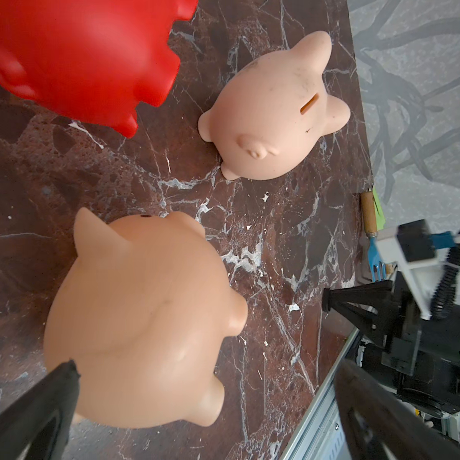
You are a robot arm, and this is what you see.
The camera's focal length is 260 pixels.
<question>Excluding the object nearer the left edge of the view, which one remains, the peach-tan plastic piggy bank near (273, 110) or the red piggy bank near (82, 56)?</question>
<answer>the peach-tan plastic piggy bank</answer>
<question>Looking at this photo, which side of the red piggy bank near (82, 56) holds the peach-tan plastic piggy bank near (273, 110), left or right?</question>
<answer>right</answer>
<question>For an observer way out past the peach-tan plastic piggy bank near (273, 110) and the red piggy bank near (82, 56), facing the camera, which would be the foreground object, the peach-tan plastic piggy bank near (273, 110) or the red piggy bank near (82, 56)?</question>
<answer>the peach-tan plastic piggy bank</answer>
